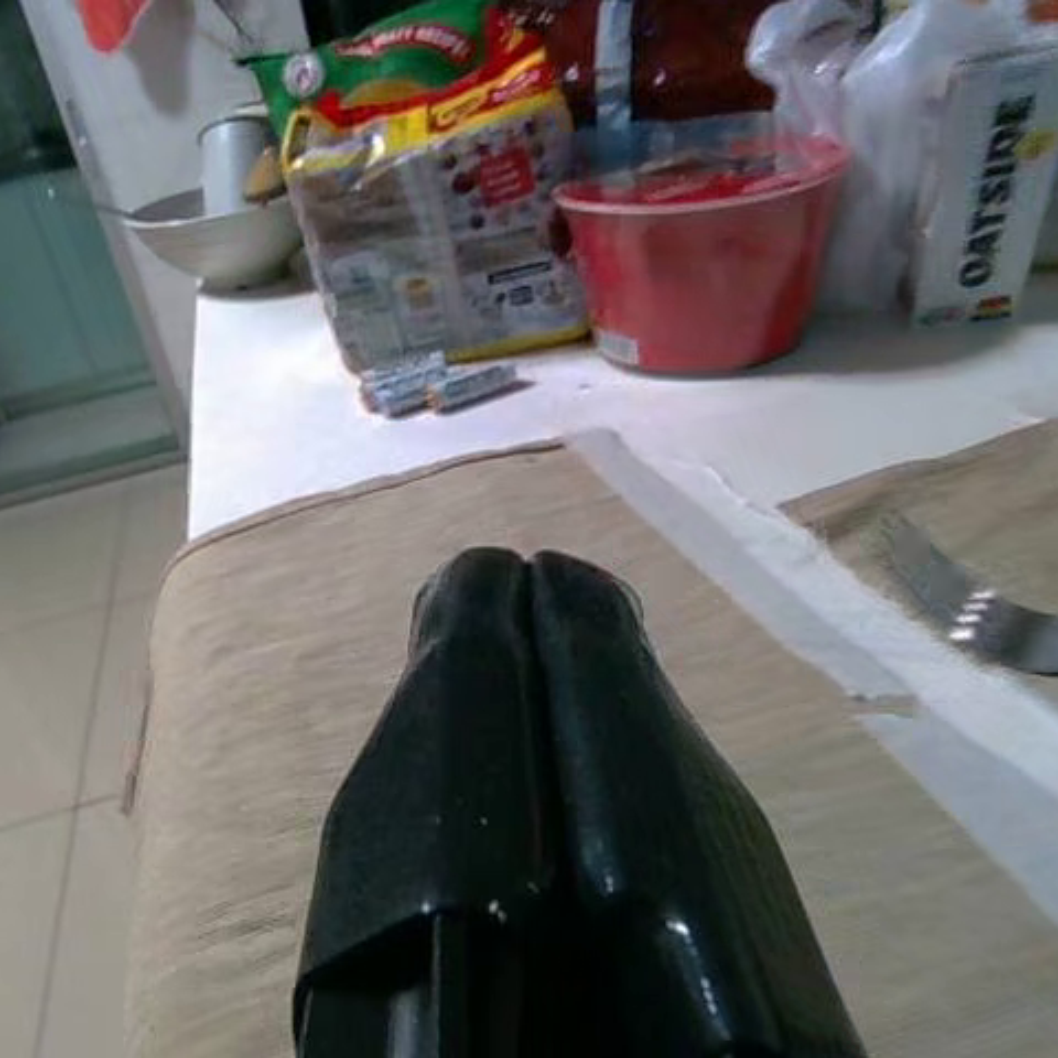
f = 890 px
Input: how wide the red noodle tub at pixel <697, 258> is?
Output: I'd say 11.2 centimeters.
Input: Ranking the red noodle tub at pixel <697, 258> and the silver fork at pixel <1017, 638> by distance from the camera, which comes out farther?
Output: I'd go with the red noodle tub.
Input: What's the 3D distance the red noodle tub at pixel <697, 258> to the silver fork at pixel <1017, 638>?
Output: The distance is about 22.0 centimeters.
